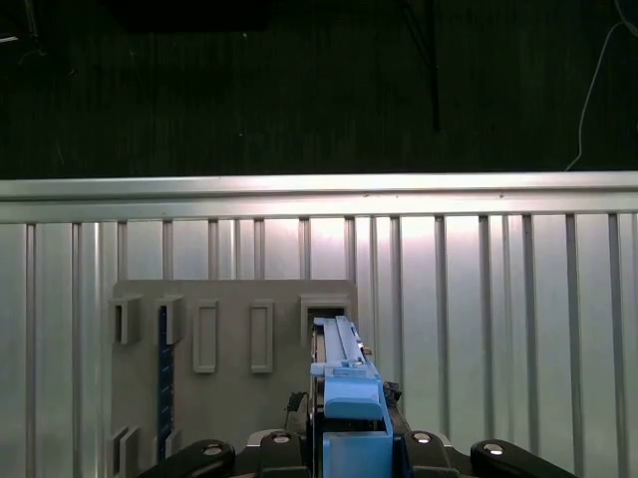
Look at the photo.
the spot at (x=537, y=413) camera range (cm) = 34.5
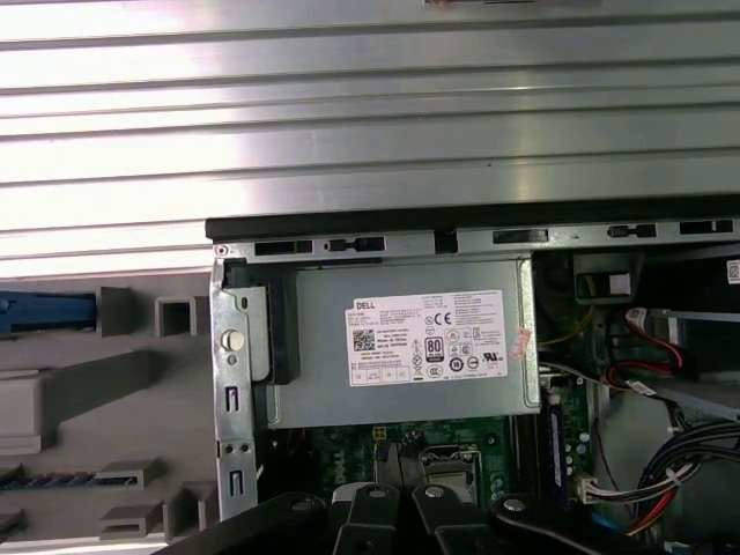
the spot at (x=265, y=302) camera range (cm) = 21.0
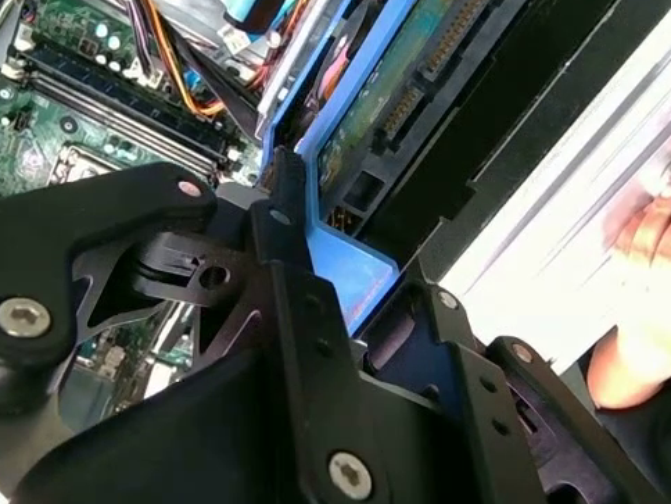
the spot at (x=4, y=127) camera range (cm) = 35.4
